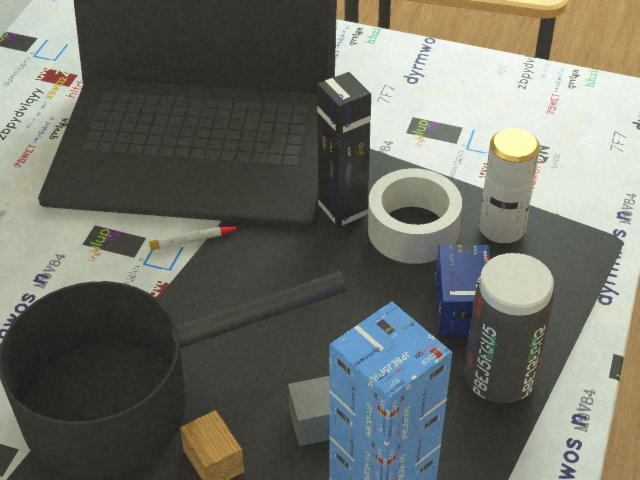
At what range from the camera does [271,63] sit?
1437 mm

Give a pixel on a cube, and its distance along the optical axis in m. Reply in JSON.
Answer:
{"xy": [310, 410], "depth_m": 1.094}

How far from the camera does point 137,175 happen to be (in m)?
1.366

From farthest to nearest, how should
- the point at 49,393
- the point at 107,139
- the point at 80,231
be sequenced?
the point at 107,139
the point at 80,231
the point at 49,393

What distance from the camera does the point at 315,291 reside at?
110.0 cm

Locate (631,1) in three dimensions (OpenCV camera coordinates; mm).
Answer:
(793, -607, 2920)

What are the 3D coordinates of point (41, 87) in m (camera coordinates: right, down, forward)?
(-0.365, -0.200, 1.502)

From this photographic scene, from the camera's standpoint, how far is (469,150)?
1413mm

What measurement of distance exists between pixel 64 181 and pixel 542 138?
586 millimetres

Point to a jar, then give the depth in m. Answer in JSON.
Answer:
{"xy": [508, 327], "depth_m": 1.059}

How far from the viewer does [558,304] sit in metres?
1.240

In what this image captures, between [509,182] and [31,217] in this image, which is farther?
[31,217]

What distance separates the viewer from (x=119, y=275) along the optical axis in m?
1.276

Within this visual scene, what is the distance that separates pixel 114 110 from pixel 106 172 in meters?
0.113

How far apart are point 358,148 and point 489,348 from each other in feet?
0.925

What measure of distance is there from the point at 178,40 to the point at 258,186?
0.229m

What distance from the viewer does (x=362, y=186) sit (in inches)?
50.94

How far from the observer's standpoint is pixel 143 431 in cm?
106.9

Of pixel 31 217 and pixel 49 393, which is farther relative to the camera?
pixel 31 217
